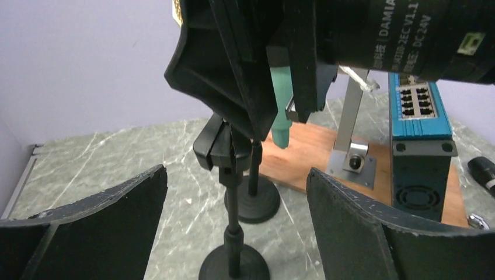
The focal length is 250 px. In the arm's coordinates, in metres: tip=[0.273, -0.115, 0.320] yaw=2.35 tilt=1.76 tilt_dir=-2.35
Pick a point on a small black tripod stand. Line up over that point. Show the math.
Small black tripod stand: at (234, 262)
Where the gripper would land: (236, 171)
Offset right in the picture ≈ -0.003 m
Offset up in the picture ≈ 0.051 m (measured parallel to the ground, though from here the point appears below the landing spot)
Picture right, in the arm's axes = (cos(yaw), sin(yaw)) = (cos(2.35), sin(2.35)) = (-0.703, 0.711)
Picture up, in the arm's axes = (-sin(yaw), cos(yaw)) = (-0.711, -0.703)
Move = offset right × picture right + offset up × picture up = -0.003 × (-0.703, 0.711) + 0.051 × (-0.711, -0.703) = (-0.034, -0.038) m
Target = tip + move = (0.273, -0.115) + (-0.034, -0.038) = (0.239, -0.153) m
Distance to move = √((-0.034)² + (-0.038)²) = 0.051 m
Lined up already (within 0.02 m)? 0.051 ≥ 0.02, so no
